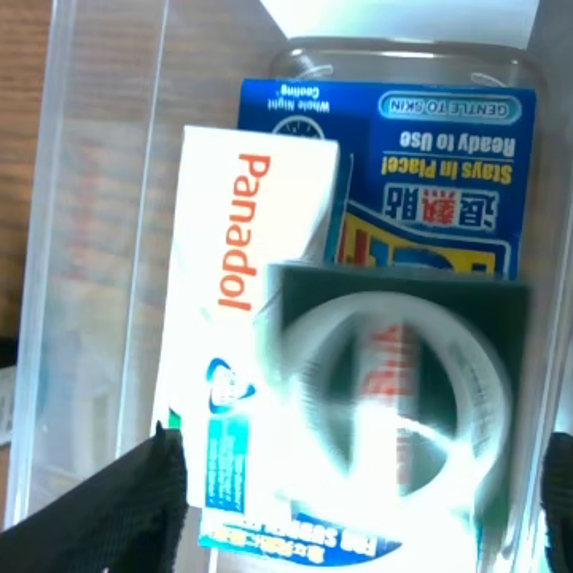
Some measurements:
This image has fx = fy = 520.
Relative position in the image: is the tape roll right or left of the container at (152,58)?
right
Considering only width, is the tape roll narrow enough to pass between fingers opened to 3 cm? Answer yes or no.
no
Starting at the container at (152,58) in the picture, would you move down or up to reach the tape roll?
down
